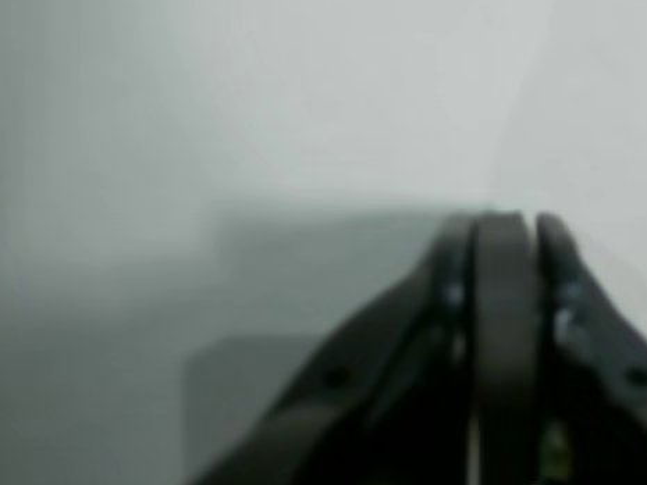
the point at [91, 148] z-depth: 0.148 meters
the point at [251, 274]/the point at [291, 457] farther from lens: The point at [251, 274]
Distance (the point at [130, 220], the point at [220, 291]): 0.021 meters
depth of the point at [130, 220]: 0.148 meters
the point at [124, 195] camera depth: 0.147 meters
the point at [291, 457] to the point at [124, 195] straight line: 0.083 meters
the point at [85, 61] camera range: 0.145 meters
